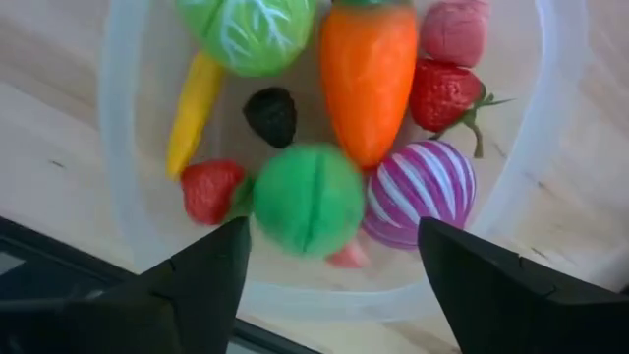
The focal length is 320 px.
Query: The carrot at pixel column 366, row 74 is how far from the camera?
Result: About 127 millimetres.
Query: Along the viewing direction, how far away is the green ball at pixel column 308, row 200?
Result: About 128 millimetres.
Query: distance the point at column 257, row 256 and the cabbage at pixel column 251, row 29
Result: About 124 millimetres.
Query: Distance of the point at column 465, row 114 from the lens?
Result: About 149 millimetres.
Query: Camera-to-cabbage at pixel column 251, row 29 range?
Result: About 112 millimetres.
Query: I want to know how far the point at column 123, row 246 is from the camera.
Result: About 195 millimetres.
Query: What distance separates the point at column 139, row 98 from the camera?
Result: About 166 millimetres.
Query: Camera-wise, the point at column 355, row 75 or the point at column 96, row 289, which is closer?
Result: The point at column 355, row 75.
